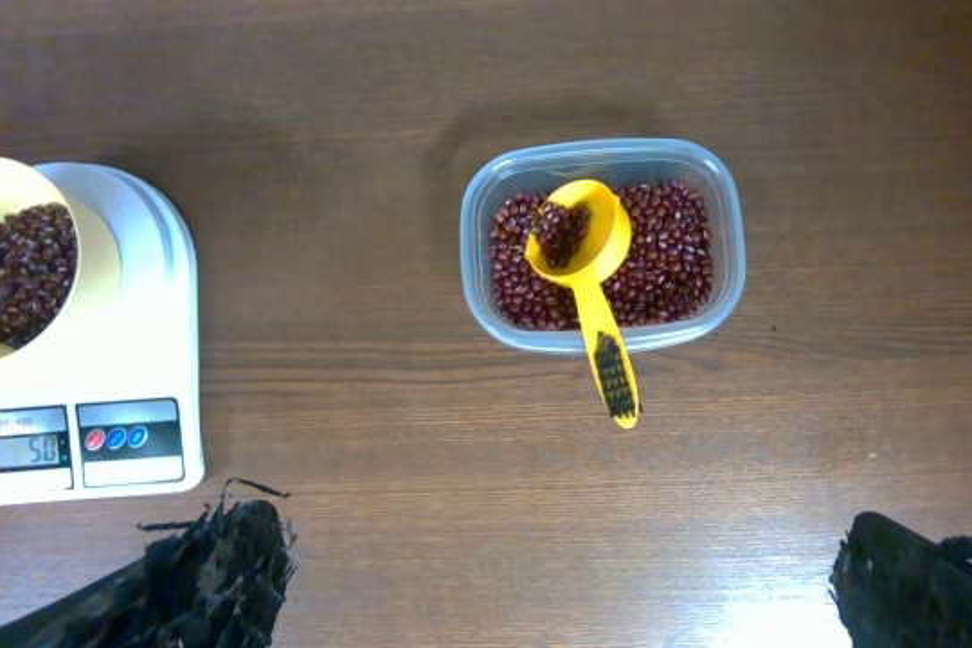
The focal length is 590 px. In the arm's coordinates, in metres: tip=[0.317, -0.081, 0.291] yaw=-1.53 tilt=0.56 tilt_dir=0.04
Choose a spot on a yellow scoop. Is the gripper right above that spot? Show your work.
Yellow scoop: pixel (600, 254)
Spot straight below the gripper: (572, 434)
Offset right in the picture ≈ 0.015 m
Offset up in the picture ≈ 0.104 m
Picture right, in the arm's axes = (cos(yaw), sin(yaw)) = (cos(-1.53), sin(-1.53)) = (0.041, -0.999)
Picture up, in the arm's axes = (-sin(yaw), cos(yaw)) = (0.999, 0.041)
Move = offset right × picture right + offset up × picture up = 0.015 × (0.041, -0.999) + 0.104 × (0.999, 0.041) = (0.105, -0.011) m
Goal = tip + move = (0.317, -0.081) + (0.105, -0.011) = (0.422, -0.092) m
Distance to move = √(0.105² + (-0.011)²) = 0.106 m
Lined up (within 0.02 m)? 0.106 ≥ 0.02, so no
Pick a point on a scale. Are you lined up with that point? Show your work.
Scale: pixel (99, 438)
Spot straight below the gripper: (572, 434)
Offset right in the picture ≈ -0.309 m
Offset up in the picture ≈ -0.003 m
Picture right, in the arm's axes = (cos(yaw), sin(yaw)) = (cos(-1.53), sin(-1.53)) = (0.041, -0.999)
Picture up, in the arm's axes = (-sin(yaw), cos(yaw)) = (0.999, 0.041)
Move = offset right × picture right + offset up × picture up = -0.309 × (0.041, -0.999) + (-0.003) × (0.999, 0.041) = (-0.016, 0.309) m
Goal = tip + move = (0.317, -0.081) + (-0.016, 0.309) = (0.301, 0.228) m
Distance to move = √((-0.016)² + 0.309²) = 0.309 m
Lined up (within 0.02 m)? 0.309 ≥ 0.02, so no
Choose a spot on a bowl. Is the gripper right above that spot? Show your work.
Bowl: pixel (629, 161)
Spot straight below the gripper: (572, 434)
Offset right in the picture ≈ 0.033 m
Offset up in the picture ≈ 0.163 m
Picture right, in the arm's axes = (cos(yaw), sin(yaw)) = (cos(-1.53), sin(-1.53)) = (0.041, -0.999)
Picture up, in the arm's axes = (-sin(yaw), cos(yaw)) = (0.999, 0.041)
Move = offset right × picture right + offset up × picture up = 0.033 × (0.041, -0.999) + 0.163 × (0.999, 0.041) = (0.164, -0.026) m
Goal = tip + move = (0.317, -0.081) + (0.164, -0.026) = (0.481, -0.107) m
Distance to move = √(0.164² + (-0.026)²) = 0.166 m
Lined up (within 0.02 m)? 0.166 ≥ 0.02, so no
